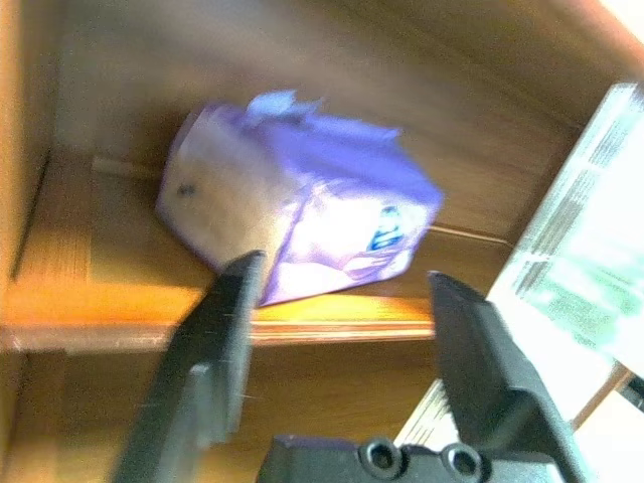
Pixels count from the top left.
distance from camera to the spot at x=452, y=281?
A: 22 cm
B: 11 cm
C: 44 cm
D: 5 cm
B: 11 cm
How far does the spot at x=155, y=431 lie from the point of view of this shot?
A: 5 cm
B: 7 cm
B: 7 cm
Estimate the camera's range to the spot at x=204, y=341.
A: 4 cm
B: 8 cm
C: 2 cm
D: 1 cm
B: 8 cm
Let me know the depth of the spot at x=454, y=458.
A: 6 cm
B: 12 cm
C: 22 cm
D: 41 cm
A: 6 cm
How far does the spot at x=480, y=399 lie from the point of view of this shot?
A: 4 cm
B: 8 cm
B: 8 cm
